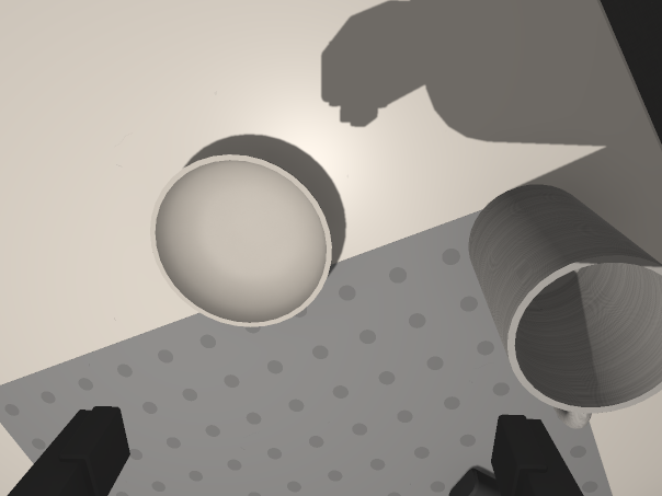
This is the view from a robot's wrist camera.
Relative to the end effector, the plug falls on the right.
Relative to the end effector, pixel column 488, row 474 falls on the right.
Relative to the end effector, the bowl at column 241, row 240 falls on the left.
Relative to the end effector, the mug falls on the right.
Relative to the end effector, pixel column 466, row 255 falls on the right.
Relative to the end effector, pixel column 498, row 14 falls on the right.
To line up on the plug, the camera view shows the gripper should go down.
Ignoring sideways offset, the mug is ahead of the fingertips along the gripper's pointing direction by 5.8 in.
